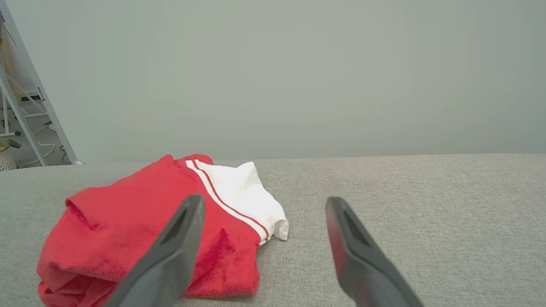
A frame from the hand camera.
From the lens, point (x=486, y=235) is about 276 mm away.
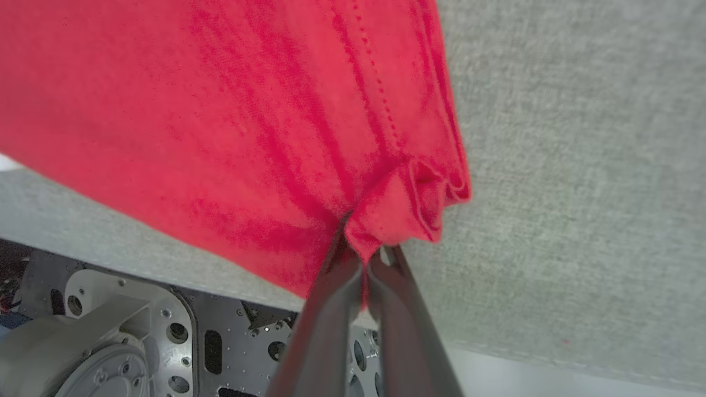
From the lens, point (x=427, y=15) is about 70 mm away.
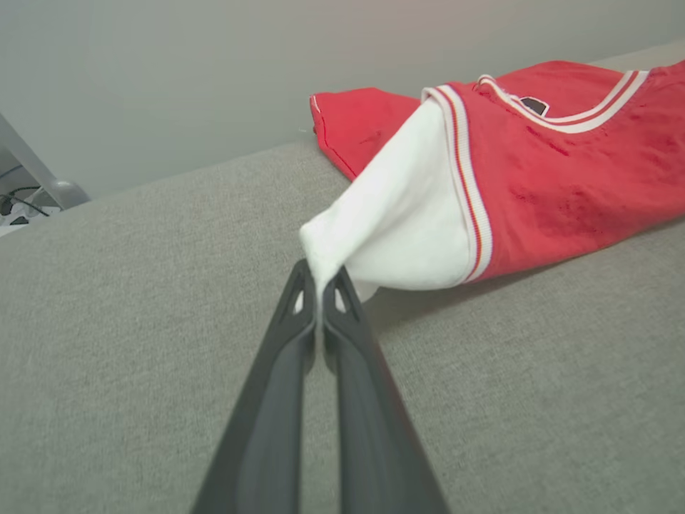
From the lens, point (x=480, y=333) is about 199 mm away.
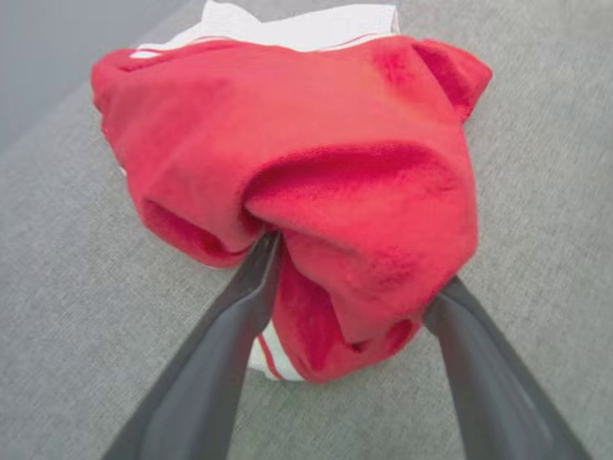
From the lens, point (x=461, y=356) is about 65 mm away.
